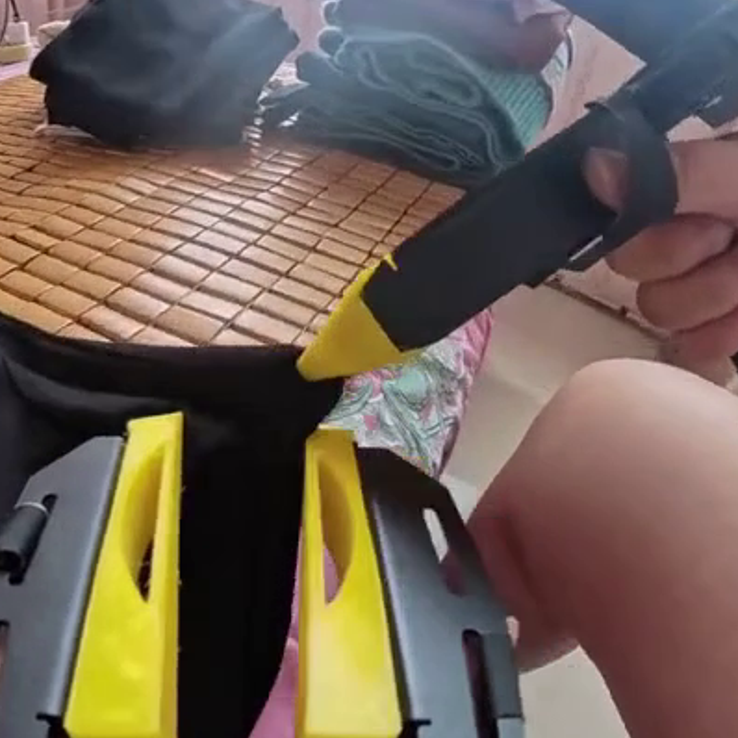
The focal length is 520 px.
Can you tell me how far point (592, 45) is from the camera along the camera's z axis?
4.255 feet

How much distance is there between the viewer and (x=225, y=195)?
48.7 centimetres

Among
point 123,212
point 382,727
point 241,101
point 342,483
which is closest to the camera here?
point 382,727

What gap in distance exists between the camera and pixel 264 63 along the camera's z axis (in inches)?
23.40

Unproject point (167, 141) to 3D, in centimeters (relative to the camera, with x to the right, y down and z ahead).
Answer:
(-22.1, -26.9, 54.5)

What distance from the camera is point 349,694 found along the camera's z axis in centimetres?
6.2

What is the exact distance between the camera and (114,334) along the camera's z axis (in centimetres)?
30.8

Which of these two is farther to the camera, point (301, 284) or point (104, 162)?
point (104, 162)

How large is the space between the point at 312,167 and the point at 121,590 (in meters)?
0.57

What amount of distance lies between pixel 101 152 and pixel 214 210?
20.4 centimetres

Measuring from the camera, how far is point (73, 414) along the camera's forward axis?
0.739 feet

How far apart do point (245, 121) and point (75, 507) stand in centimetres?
59.9

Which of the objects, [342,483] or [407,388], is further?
[407,388]

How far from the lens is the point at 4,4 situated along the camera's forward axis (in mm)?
1441

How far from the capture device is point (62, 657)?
0.181 ft

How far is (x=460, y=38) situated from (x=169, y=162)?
359 millimetres

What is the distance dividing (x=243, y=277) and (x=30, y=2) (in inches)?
80.85

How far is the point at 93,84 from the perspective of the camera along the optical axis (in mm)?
484

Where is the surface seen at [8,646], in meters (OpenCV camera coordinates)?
(-0.049, 0.039, 0.054)

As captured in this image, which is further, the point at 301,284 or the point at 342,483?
the point at 301,284

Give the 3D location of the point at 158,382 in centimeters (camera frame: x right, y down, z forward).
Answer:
(-10.6, 0.6, 24.8)

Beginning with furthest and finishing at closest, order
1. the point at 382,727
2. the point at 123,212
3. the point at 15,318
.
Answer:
the point at 123,212 → the point at 15,318 → the point at 382,727

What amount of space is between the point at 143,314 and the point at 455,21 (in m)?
0.48
